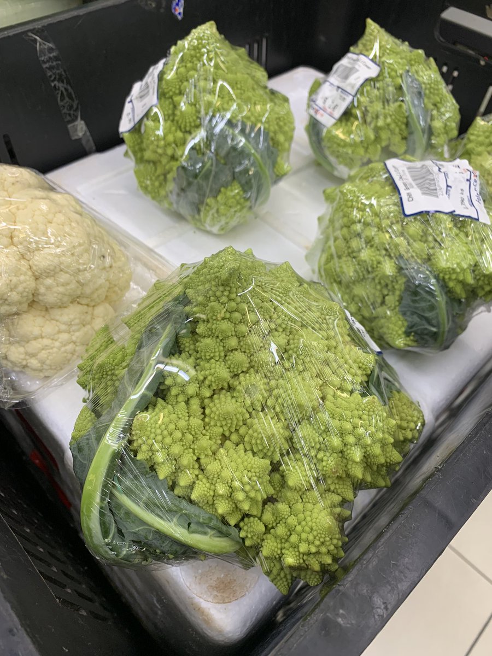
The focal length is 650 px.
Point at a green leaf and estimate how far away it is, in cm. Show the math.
Pixel: (135, 479)
Edge pixels: (141, 560), (165, 304)
Size in the image = sqrt((165 - 141)**2 + (560 - 304)**2) = 257 px
Actual size ~ 12.4 cm
Distance = focal length * actual size / size in the image = 650 * 12.4 / 257 = 31.4 cm
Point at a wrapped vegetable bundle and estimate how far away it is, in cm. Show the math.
Pixel: (233, 423)
Edge pixels: (84, 488), (383, 360)
Size in the image = sqrt((383 - 84)**2 + (488 - 360)**2) = 325 px
Actual size ~ 16.0 cm
Distance = focal length * actual size / size in the image = 650 * 16.0 / 325 = 32.0 cm
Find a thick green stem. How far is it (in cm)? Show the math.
Pixel: (118, 444)
Edge pixels: (86, 542), (177, 312)
Size in the image = sqrt((177 - 86)**2 + (542 - 312)**2) = 247 px
Actual size ~ 12.0 cm
Distance = focal length * actual size / size in the image = 650 * 12.0 / 247 = 31.6 cm
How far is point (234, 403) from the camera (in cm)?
31.8
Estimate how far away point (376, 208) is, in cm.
41.8
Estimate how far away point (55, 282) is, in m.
0.378
